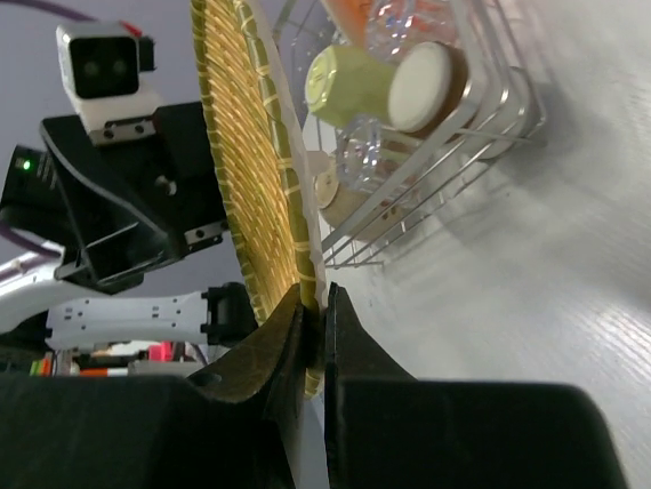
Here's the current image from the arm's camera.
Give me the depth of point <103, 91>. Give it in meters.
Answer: The depth is 0.292 m.
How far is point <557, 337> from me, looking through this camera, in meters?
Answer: Estimated at 0.318 m.
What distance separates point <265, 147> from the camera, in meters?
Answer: About 0.198 m.
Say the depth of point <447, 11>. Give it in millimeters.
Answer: Around 345 mm.
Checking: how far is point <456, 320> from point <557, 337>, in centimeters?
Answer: About 10.5 cm apart.
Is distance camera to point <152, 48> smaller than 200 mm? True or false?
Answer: False.
